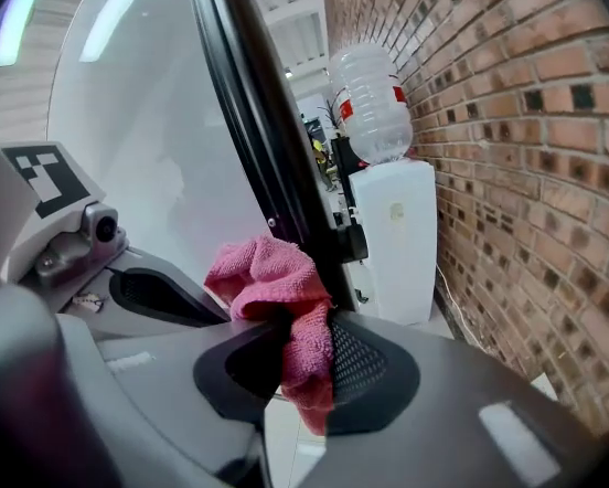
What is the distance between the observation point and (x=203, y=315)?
11.3 centimetres

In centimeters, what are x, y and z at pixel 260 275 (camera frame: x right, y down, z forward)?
(-2.8, 2.0, 10.5)

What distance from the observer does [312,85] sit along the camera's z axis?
2346 mm

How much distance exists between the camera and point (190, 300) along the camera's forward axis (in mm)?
112

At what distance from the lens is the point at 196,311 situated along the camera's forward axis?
11.3 centimetres

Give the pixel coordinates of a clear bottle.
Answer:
(371,107)

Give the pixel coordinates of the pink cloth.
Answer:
(277, 288)

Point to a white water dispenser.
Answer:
(398, 233)

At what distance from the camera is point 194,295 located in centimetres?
11.8

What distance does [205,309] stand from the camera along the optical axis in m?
0.114

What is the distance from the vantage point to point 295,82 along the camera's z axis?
2.305 metres

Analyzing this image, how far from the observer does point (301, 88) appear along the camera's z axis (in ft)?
7.851
